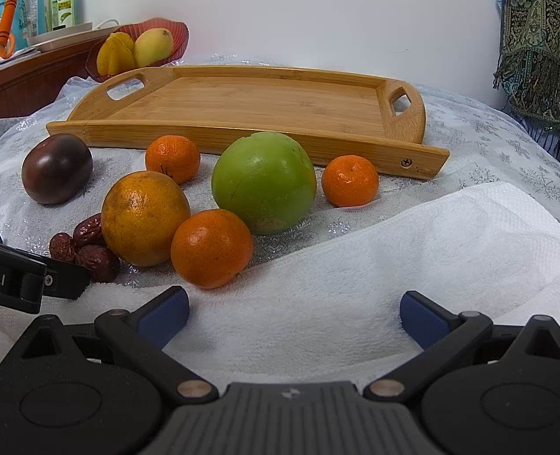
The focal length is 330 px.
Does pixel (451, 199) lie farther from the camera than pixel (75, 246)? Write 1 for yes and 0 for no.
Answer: 1
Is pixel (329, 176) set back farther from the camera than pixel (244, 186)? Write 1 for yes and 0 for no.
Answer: 1
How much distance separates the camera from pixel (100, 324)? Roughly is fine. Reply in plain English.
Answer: Pixel (100, 324) is at a depth of 8 cm.
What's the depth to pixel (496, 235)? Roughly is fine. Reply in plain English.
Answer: From where the picture was taken, pixel (496, 235) is about 18 cm away.
